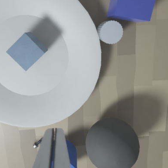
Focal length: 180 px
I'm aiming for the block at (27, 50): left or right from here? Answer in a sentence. In this image, the block at (27, 50) sits on the gripper's left.
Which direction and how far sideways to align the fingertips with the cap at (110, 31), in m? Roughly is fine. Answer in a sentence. In the left-right direction, the cap at (110, 31) is displaced from the claw by 0.05 metres to the right.
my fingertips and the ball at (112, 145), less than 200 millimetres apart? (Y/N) Y
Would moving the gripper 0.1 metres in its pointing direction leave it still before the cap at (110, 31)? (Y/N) Y
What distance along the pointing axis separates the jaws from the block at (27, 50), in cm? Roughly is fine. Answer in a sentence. The fingertips would draw even with the block at (27, 50) after a forward move of 12 centimetres.
